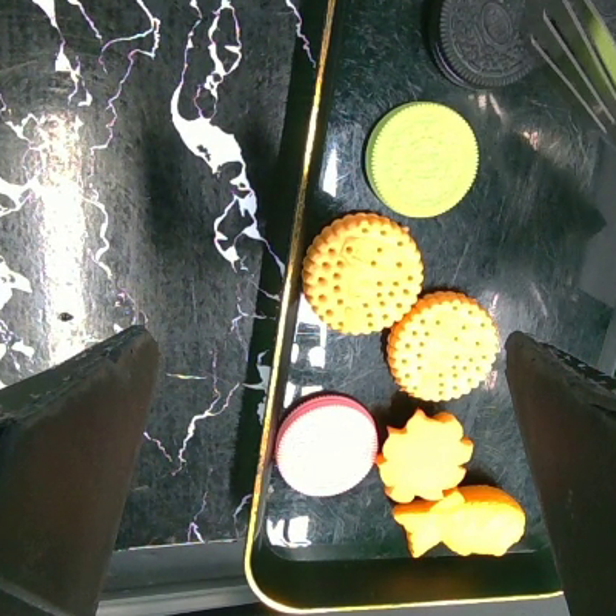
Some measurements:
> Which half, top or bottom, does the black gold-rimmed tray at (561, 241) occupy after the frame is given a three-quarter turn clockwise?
Top.
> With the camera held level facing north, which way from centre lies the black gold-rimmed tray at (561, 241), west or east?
East.
